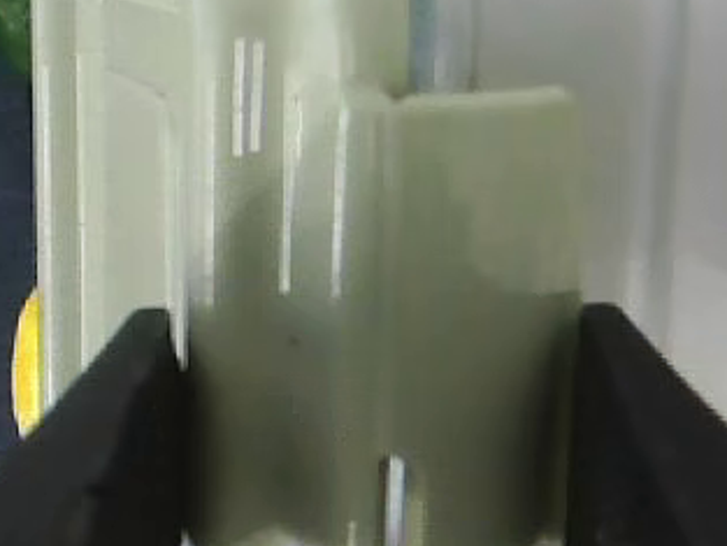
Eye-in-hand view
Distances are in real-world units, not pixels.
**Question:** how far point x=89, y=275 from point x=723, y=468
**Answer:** About 9.2 cm.

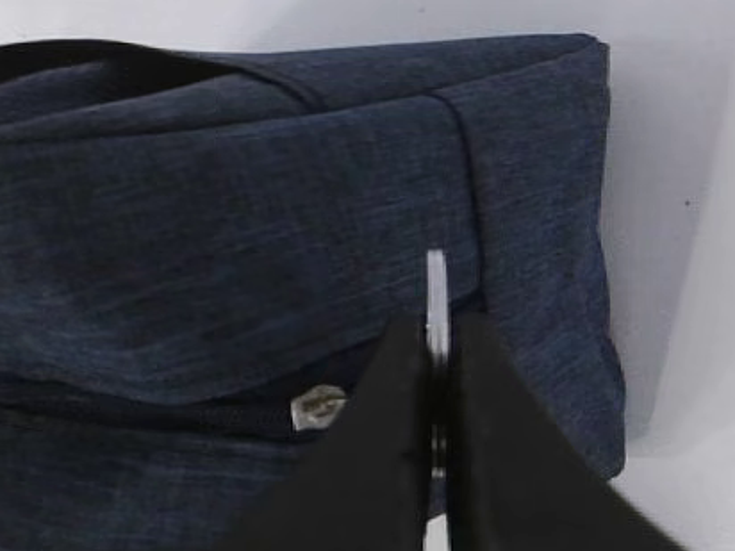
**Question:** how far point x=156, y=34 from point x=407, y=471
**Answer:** About 34.7 cm.

